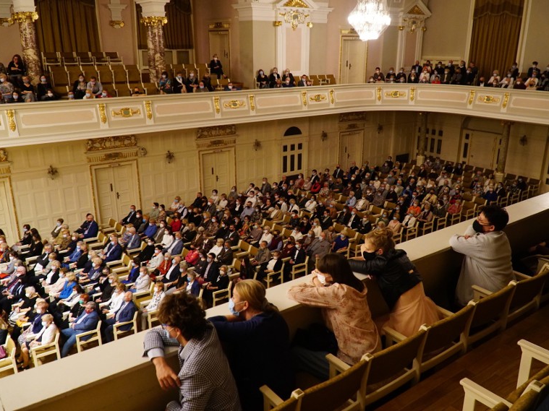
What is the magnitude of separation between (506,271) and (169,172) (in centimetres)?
1199

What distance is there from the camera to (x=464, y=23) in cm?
1795

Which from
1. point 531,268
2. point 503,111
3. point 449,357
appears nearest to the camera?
point 449,357

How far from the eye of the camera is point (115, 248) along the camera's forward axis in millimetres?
10534

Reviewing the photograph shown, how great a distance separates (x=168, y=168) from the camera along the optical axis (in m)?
14.6

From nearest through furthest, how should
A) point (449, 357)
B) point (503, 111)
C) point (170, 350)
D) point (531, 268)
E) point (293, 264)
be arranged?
point (170, 350)
point (449, 357)
point (531, 268)
point (293, 264)
point (503, 111)

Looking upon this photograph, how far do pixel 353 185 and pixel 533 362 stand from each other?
12.4 metres

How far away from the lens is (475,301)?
348cm

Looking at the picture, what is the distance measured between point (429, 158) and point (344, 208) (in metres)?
8.92

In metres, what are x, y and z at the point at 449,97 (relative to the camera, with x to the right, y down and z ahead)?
(5.81, -3.60, 16.01)

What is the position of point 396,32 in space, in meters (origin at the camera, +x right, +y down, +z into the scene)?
(4.82, -6.81, 19.03)

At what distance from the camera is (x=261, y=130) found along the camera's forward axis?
641 inches

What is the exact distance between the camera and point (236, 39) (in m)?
16.6

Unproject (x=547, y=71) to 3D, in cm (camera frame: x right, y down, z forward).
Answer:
(814, -402, 1435)

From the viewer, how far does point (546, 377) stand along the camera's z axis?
227cm

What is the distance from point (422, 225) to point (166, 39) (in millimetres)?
11187

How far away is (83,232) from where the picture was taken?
1215cm

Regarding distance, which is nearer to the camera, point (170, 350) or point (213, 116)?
point (170, 350)

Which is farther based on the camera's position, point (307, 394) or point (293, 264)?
point (293, 264)

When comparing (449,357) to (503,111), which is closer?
(449,357)

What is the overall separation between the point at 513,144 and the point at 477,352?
16326 mm

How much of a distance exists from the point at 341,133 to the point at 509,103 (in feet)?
20.0

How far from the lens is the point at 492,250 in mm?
3674
